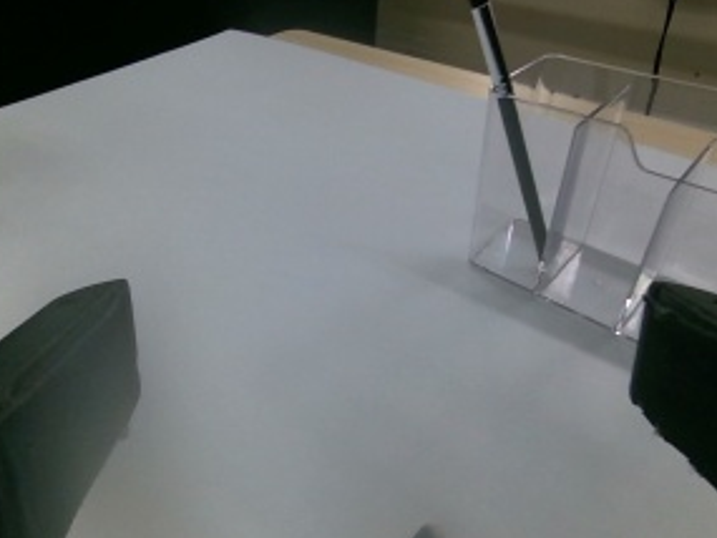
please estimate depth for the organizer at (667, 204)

Roughly 21.7 cm from the viewpoint.

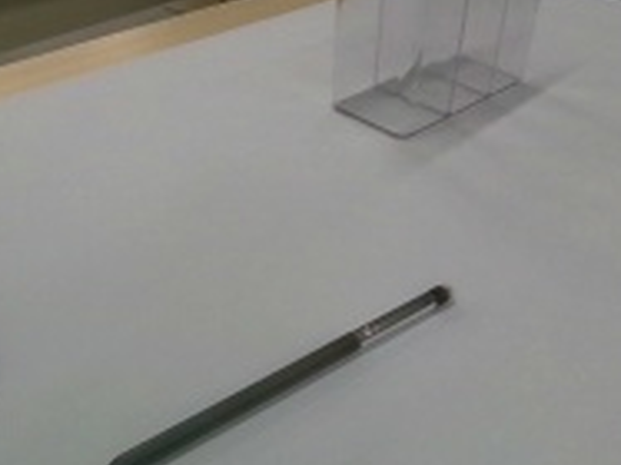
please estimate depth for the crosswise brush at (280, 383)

Roughly 25.9 cm from the viewpoint.

